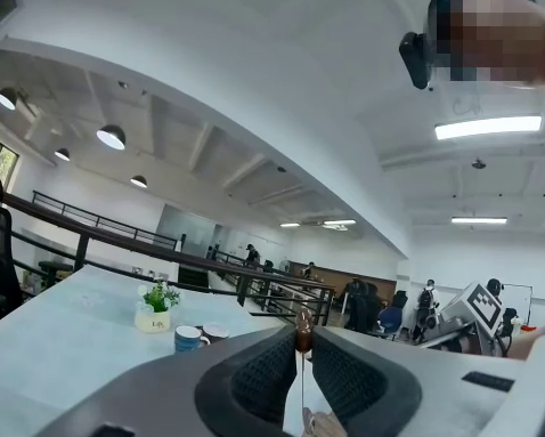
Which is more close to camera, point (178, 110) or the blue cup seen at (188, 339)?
The blue cup seen at (188, 339).

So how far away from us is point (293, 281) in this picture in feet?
5.8 feet.

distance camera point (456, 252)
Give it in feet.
9.4 feet.

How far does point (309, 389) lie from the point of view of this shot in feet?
1.2 feet.

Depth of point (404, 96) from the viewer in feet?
5.9 feet.

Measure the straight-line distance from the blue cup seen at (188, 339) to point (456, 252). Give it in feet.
18.2 feet.

